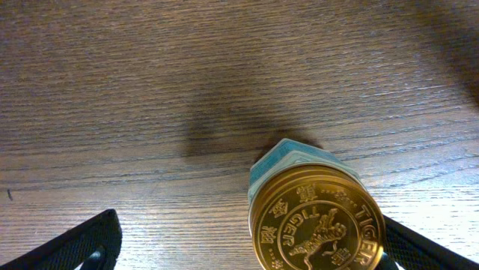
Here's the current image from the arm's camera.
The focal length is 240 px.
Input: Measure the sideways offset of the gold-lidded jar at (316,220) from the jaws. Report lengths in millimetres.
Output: right by 25 millimetres
